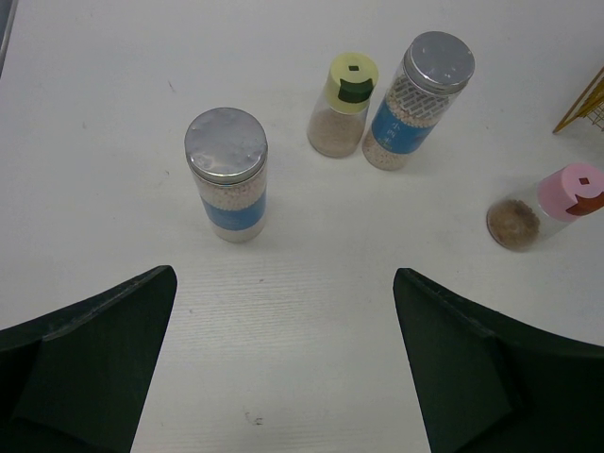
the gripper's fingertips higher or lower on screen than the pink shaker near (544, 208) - lower
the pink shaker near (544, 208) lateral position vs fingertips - 23.7 cm right
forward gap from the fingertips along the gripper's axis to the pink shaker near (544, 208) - 15.6 cm
